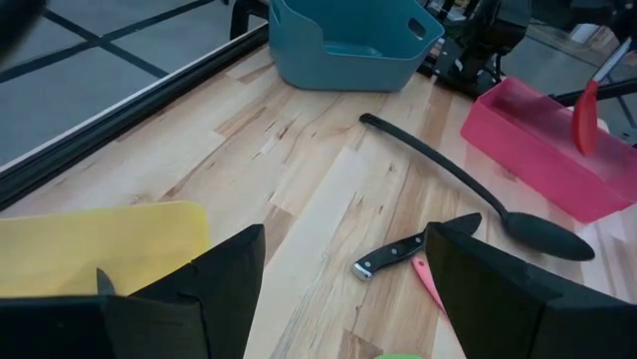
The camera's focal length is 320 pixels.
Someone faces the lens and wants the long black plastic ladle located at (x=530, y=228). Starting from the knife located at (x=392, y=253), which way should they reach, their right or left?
Left.
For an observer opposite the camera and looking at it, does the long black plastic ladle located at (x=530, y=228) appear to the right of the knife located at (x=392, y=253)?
No.
